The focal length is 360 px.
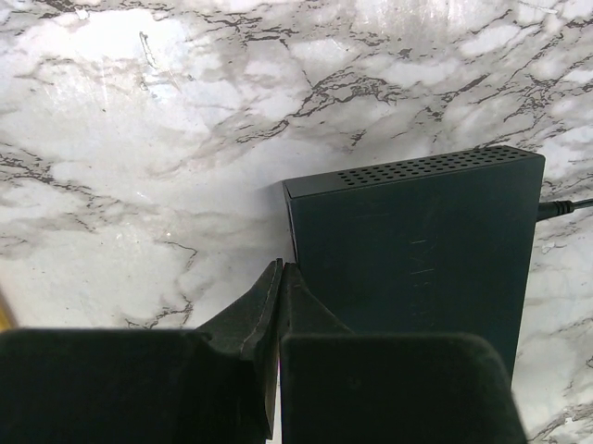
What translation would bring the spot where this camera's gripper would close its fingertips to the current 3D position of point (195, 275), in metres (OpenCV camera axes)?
(-0.039, 0.003, 0.012)

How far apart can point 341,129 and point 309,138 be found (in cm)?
1.4

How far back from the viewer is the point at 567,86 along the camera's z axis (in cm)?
15.4

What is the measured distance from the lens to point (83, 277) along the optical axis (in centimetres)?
15.3

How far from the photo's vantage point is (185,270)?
159mm

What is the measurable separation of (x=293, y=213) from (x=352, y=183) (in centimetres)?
2.5

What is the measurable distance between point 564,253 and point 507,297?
0.06 metres

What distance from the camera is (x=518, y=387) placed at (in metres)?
0.22

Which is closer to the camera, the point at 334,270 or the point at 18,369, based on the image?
the point at 18,369

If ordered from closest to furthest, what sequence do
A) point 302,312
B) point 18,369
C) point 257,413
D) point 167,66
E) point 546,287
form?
point 18,369 → point 257,413 → point 302,312 → point 167,66 → point 546,287

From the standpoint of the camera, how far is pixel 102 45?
0.402 feet

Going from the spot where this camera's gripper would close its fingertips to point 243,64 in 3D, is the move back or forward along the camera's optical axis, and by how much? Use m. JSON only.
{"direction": "back", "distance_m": 0.018}

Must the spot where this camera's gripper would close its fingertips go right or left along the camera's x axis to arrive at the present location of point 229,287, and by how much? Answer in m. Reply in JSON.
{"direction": "left", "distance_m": 0.025}

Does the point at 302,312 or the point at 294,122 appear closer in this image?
the point at 302,312

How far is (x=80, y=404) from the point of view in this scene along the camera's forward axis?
29 millimetres

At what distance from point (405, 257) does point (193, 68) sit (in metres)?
0.11

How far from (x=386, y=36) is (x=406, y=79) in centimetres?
1.8

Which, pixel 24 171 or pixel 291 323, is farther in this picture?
pixel 24 171

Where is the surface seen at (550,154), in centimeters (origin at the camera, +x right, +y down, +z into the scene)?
(11.6, -3.3, 16.5)

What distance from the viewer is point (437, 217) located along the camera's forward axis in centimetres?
13.8

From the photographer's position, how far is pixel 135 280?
157mm

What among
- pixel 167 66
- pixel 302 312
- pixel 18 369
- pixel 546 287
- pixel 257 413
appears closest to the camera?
pixel 18 369

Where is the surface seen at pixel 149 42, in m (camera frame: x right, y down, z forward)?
(-0.052, -0.064, 0.124)

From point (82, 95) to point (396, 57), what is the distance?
0.12 meters

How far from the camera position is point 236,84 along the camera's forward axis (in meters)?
0.13

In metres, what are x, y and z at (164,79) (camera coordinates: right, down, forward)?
(-0.048, -0.053, 0.129)

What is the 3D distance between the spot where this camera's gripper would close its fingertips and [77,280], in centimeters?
8.8
